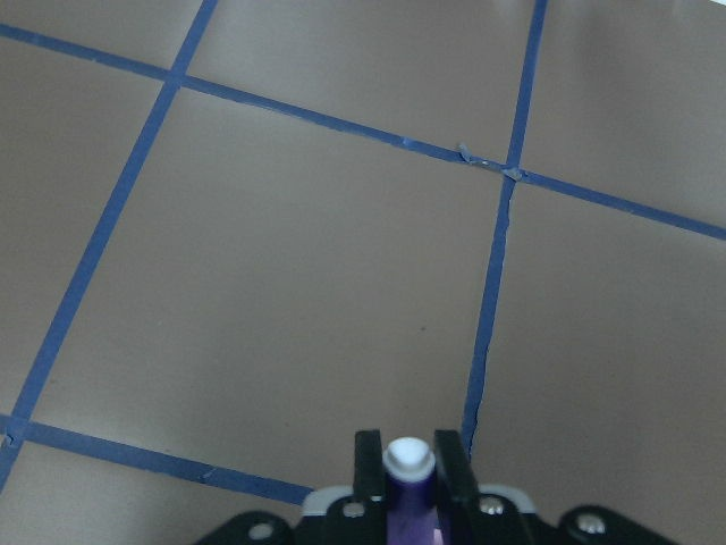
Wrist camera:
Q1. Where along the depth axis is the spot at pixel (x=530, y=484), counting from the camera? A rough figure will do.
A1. The camera is 309 mm from the spot at pixel (x=530, y=484).

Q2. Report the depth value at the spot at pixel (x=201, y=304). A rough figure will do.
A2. Its depth is about 317 mm.

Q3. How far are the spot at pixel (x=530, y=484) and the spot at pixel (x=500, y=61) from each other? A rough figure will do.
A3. Best guess: 308 mm.

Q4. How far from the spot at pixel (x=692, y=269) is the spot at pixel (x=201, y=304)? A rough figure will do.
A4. Roughly 337 mm.

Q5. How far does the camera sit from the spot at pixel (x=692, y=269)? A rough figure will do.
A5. Close to 374 mm.

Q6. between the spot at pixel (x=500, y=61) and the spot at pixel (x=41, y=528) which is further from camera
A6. I'd go with the spot at pixel (x=500, y=61).

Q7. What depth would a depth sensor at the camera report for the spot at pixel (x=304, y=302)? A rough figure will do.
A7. 326 mm or so.

